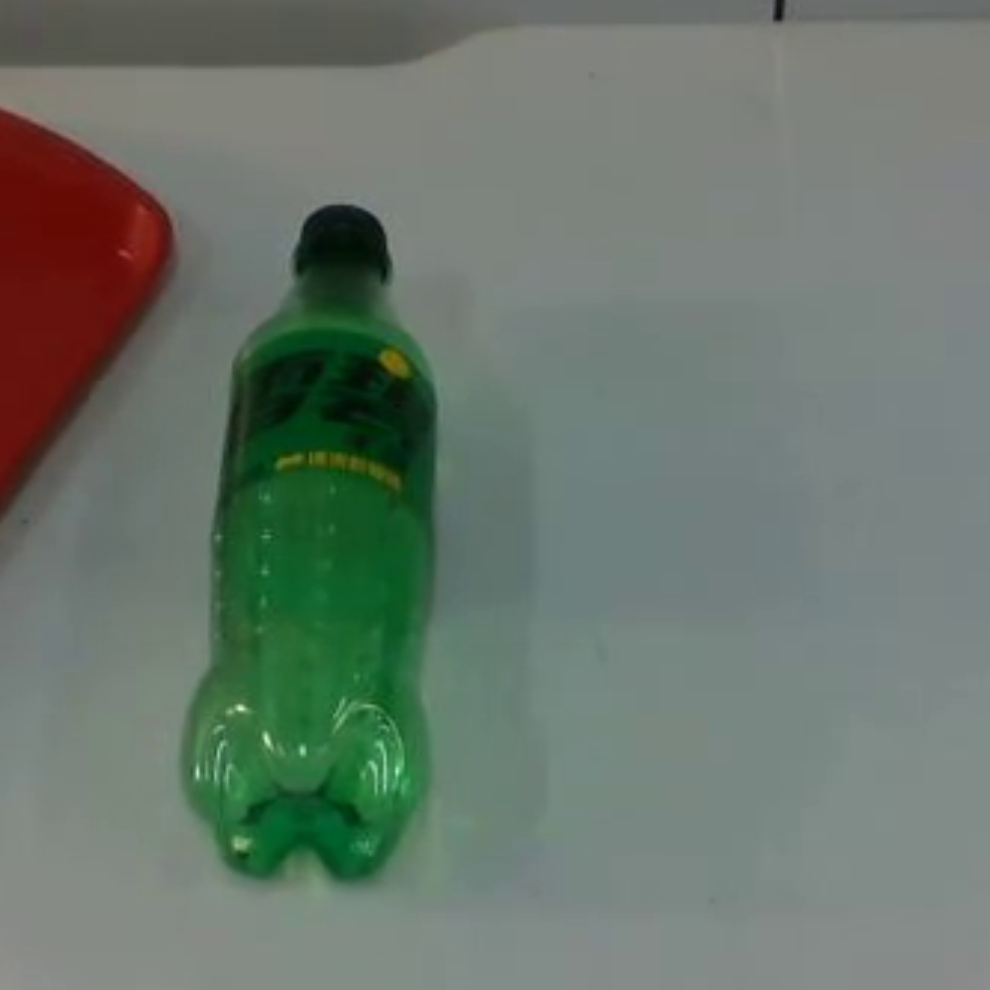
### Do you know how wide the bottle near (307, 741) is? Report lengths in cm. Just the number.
5.9

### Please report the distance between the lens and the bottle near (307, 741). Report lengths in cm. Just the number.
44.1

